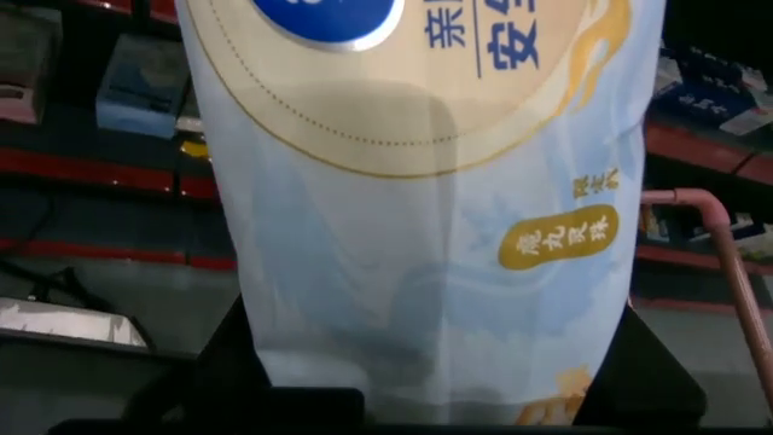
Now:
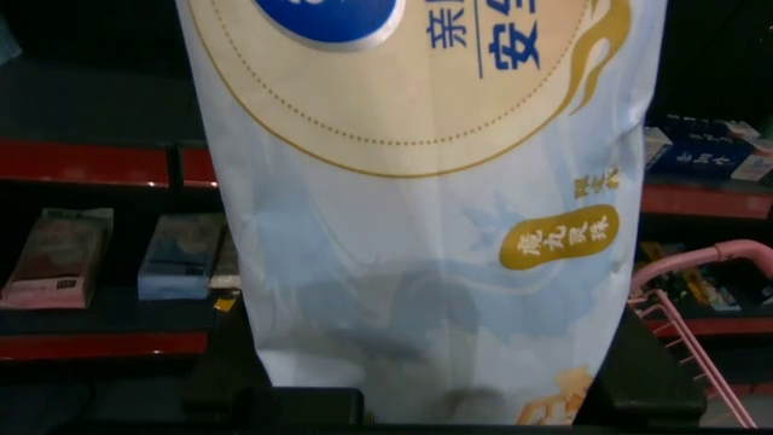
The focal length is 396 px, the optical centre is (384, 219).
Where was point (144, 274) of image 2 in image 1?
[103, 101]
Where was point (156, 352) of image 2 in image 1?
[116, 182]
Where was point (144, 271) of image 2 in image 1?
[102, 97]
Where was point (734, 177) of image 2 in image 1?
[722, 128]
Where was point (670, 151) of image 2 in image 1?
[676, 90]
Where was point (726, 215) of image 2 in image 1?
[697, 164]
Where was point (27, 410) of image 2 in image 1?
out of view
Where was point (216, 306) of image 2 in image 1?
[182, 149]
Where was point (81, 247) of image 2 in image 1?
[25, 53]
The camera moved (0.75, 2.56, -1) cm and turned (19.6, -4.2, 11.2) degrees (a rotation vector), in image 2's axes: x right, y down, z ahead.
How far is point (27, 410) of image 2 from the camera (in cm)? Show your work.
In image 1: out of view, so can't triangulate
Depth ≈ 91.7 cm
